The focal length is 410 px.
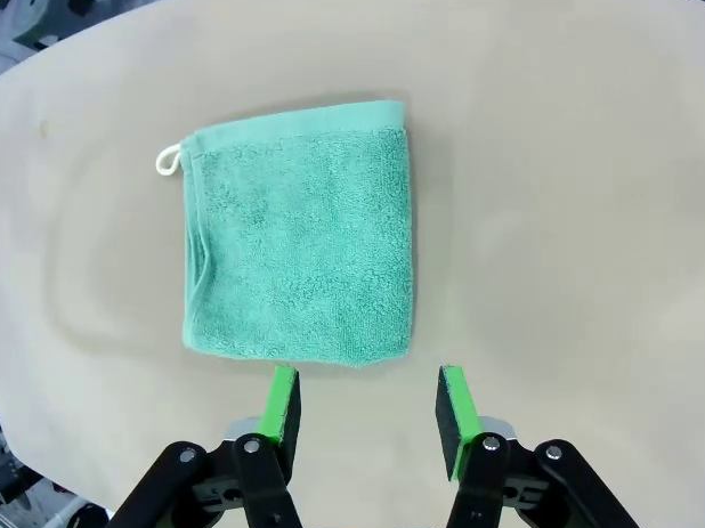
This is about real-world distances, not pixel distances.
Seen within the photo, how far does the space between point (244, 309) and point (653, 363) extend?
1.076 ft

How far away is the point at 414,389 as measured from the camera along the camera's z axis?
1.004 ft

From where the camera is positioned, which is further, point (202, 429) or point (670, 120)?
point (202, 429)

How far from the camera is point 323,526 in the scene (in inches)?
13.82

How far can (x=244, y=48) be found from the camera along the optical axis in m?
0.291

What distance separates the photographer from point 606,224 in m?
0.255

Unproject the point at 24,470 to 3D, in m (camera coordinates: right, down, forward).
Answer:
(-1.497, 0.918, 1.267)

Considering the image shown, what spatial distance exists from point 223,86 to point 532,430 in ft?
1.212

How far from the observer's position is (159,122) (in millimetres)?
317

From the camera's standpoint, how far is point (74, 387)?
40.0 centimetres

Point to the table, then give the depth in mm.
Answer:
(562, 200), 260 mm

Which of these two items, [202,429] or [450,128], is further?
[202,429]

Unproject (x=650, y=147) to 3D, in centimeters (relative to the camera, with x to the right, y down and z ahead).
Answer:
(21.6, -8.7, 23.7)

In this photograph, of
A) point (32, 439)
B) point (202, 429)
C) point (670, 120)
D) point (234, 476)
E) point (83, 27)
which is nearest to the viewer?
point (234, 476)

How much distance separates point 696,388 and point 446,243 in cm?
25.7

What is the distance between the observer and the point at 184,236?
32.8cm

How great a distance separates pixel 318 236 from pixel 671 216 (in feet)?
0.877

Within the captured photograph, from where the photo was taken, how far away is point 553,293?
10.69 inches

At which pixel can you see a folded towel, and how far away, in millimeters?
(297, 264), 303 millimeters
